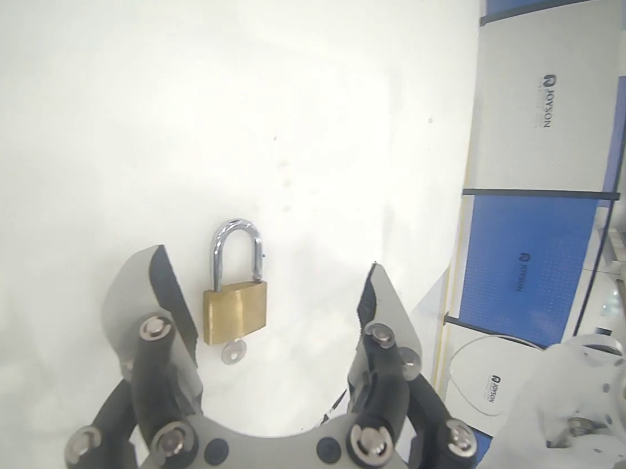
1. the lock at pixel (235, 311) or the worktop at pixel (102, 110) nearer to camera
The worktop
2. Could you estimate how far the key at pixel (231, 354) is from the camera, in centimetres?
19 centimetres
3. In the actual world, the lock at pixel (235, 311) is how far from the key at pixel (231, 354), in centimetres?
4 centimetres
